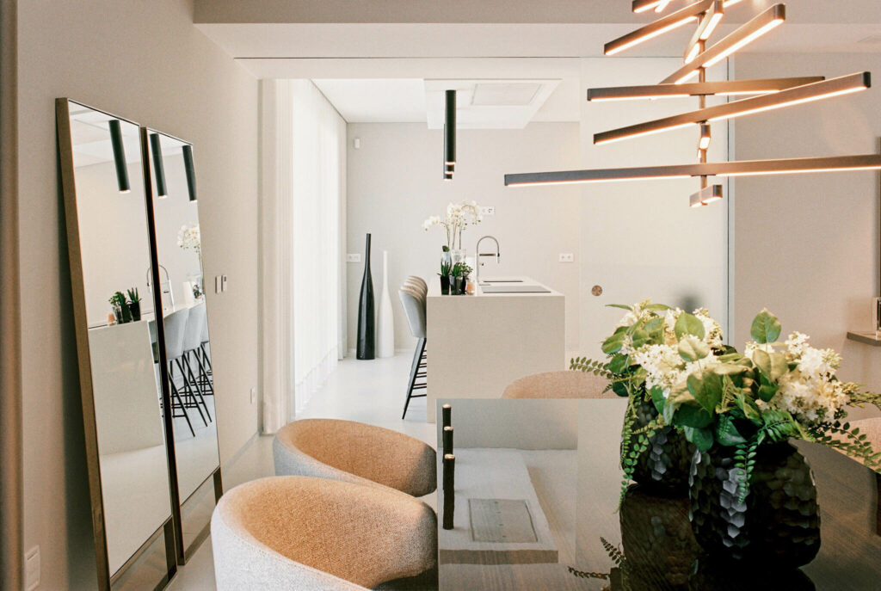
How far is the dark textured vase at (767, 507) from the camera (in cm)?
116.3
